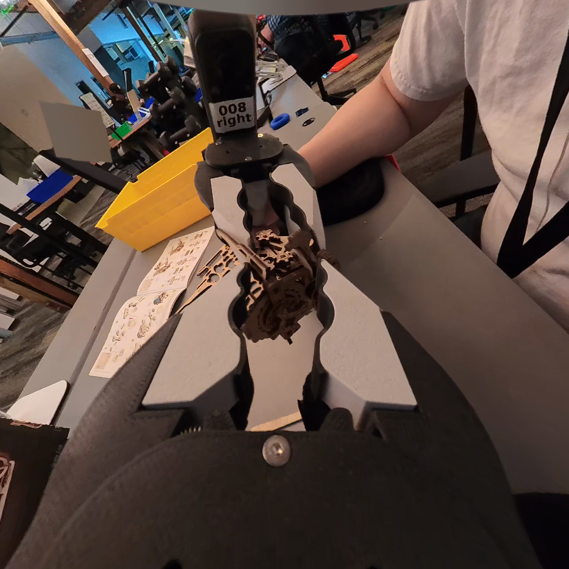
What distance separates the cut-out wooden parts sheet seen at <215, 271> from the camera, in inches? 15.4 inches
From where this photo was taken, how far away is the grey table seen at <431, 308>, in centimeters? 20.4 centimeters
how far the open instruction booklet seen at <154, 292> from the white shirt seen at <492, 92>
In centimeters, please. 50.1 centimeters
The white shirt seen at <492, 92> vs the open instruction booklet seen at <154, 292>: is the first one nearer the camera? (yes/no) yes
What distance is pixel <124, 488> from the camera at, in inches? 1.8 inches
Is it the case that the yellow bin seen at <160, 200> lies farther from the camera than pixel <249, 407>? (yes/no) yes
